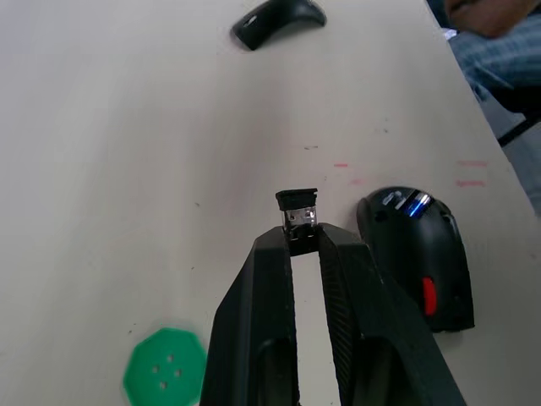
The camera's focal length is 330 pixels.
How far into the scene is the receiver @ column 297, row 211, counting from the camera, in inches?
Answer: 3.9 in.
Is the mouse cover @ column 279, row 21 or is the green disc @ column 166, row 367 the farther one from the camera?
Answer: The mouse cover.
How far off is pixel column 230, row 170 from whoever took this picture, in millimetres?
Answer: 271 mm.
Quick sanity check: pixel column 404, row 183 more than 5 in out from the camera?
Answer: Yes.
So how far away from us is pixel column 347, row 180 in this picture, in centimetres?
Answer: 26.0 cm.
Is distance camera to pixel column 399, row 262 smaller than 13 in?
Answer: Yes.
